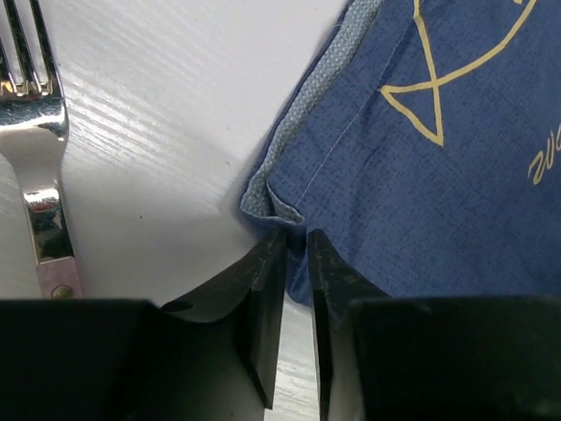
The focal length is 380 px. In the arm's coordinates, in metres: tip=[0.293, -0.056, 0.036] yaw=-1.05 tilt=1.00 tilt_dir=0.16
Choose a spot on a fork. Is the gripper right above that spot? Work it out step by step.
Fork: pixel (33, 108)
Going straight down, the gripper lands at: (274, 232)
Error right in the picture ≈ -0.090 m
Error up in the picture ≈ 0.047 m
Picture right, in the arm's axes = (cos(yaw), sin(yaw)) = (cos(-1.05), sin(-1.05)) = (0.498, -0.867)
Picture up, in the arm's axes = (-sin(yaw), cos(yaw)) = (0.867, 0.498)
Move = error right × picture right + error up × picture up = -0.090 × (0.498, -0.867) + 0.047 × (0.867, 0.498) = (-0.004, 0.101) m
New position = tip + move = (0.293, -0.056) + (-0.004, 0.101) = (0.289, 0.045) m
Length of the move = √((-0.004)² + 0.101²) = 0.101 m
Lined up (within 0.02 m)? 0.101 ≥ 0.02, so no
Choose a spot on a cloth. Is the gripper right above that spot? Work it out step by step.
Cloth: pixel (451, 161)
Going straight down, the gripper lands at: (274, 232)
Error right in the picture ≈ 0.105 m
Error up in the picture ≈ 0.035 m
Picture right, in the arm's axes = (cos(yaw), sin(yaw)) = (cos(-1.05), sin(-1.05)) = (0.498, -0.867)
Picture up, in the arm's axes = (-sin(yaw), cos(yaw)) = (0.867, 0.498)
Move = error right × picture right + error up × picture up = 0.105 × (0.498, -0.867) + 0.035 × (0.867, 0.498) = (0.083, -0.074) m
New position = tip + move = (0.293, -0.056) + (0.083, -0.074) = (0.376, -0.130) m
Length of the move = √(0.083² + (-0.074)²) = 0.111 m
Lined up (within 0.02 m)? 0.111 ≥ 0.02, so no
